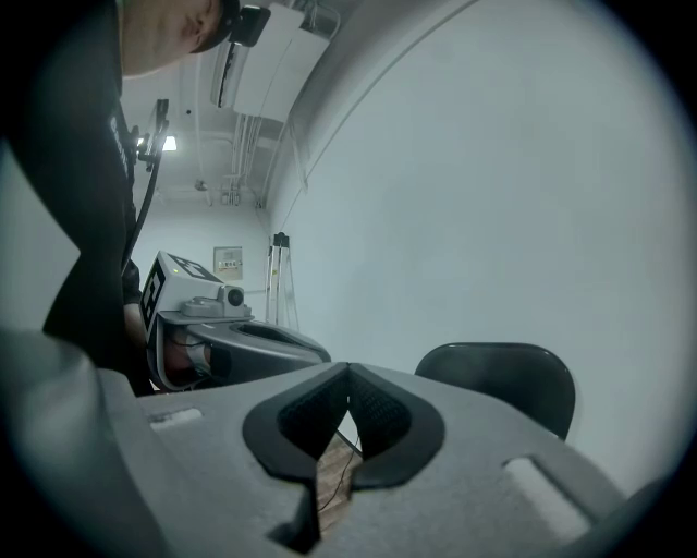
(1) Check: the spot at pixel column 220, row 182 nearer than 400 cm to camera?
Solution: yes
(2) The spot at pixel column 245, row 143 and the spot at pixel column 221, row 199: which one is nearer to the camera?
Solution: the spot at pixel column 245, row 143
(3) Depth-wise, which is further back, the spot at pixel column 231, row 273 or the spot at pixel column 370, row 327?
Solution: the spot at pixel column 231, row 273
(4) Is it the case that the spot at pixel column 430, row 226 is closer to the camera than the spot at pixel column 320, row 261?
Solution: yes
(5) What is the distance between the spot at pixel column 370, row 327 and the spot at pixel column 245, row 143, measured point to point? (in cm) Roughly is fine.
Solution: 248 cm
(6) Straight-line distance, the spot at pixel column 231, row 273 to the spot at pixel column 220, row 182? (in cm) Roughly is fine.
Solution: 153 cm
